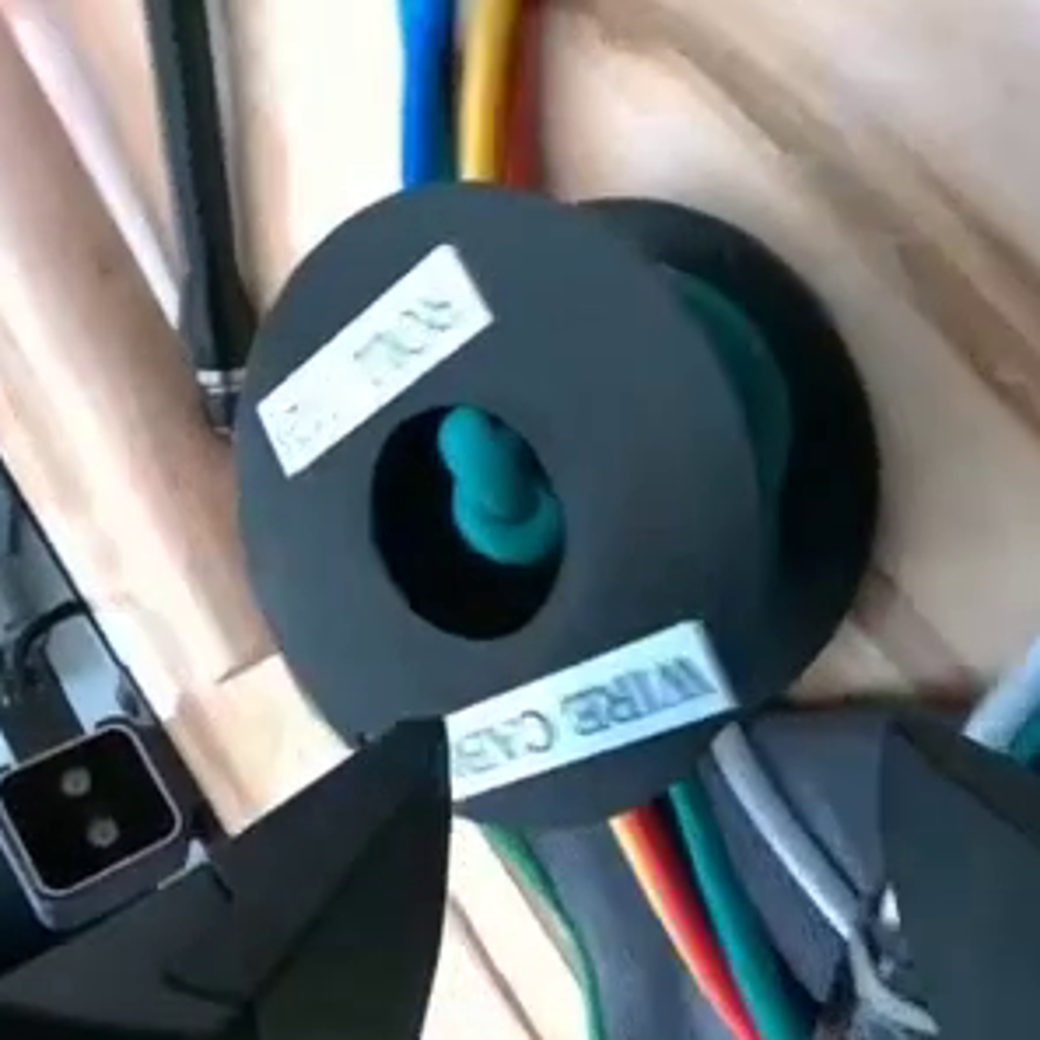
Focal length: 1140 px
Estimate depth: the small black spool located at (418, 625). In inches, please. Roughly 4.8 in.
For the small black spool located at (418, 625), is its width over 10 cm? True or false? false
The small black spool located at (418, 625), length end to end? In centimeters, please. Roughly 7.4 cm.
